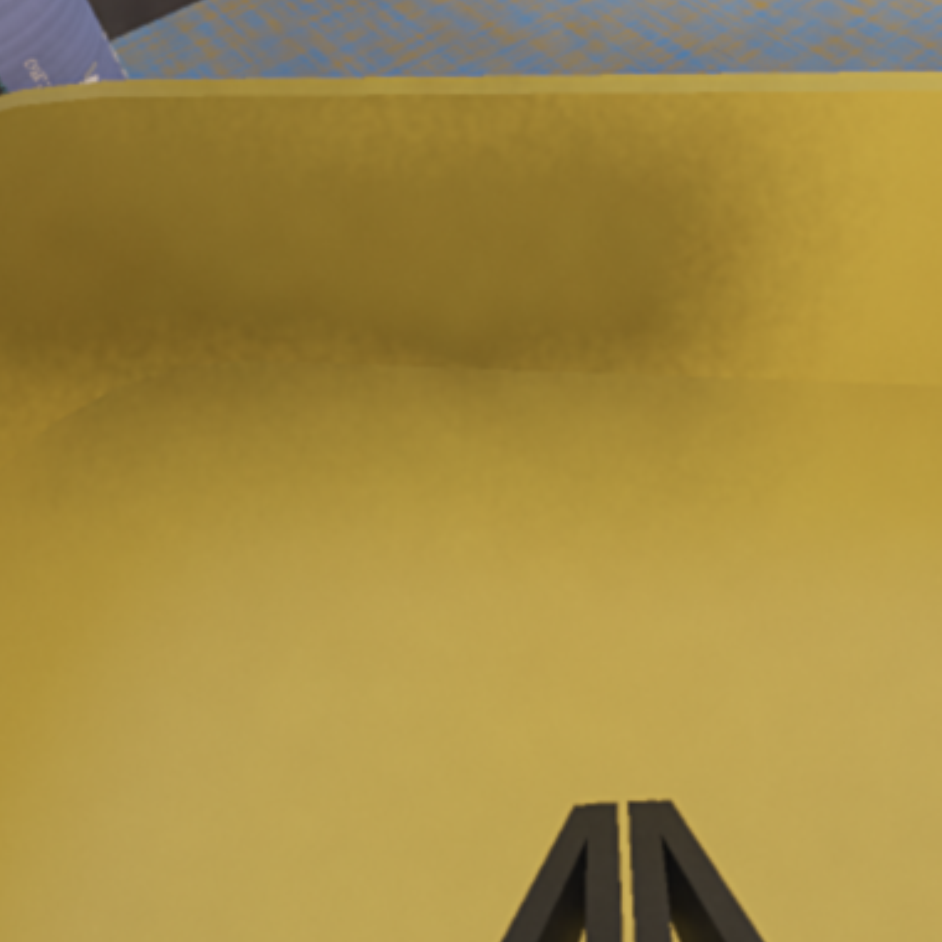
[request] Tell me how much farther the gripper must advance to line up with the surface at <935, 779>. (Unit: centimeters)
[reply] Along the tool axis, the surface at <935, 779> sits beyond the tool tip by 5.4 centimeters.
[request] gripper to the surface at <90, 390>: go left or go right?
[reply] Horizontally, the surface at <90, 390> is offset from the gripper to the left.
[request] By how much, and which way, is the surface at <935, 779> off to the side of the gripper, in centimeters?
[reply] Seen from the wrist camera, the surface at <935, 779> is offset from the fingertips by 5.0 centimeters to the right.
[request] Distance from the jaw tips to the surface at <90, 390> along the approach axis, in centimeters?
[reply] Depth-wise, along the approach, the surface at <90, 390> lies in front of the fingers by 13.7 centimeters.
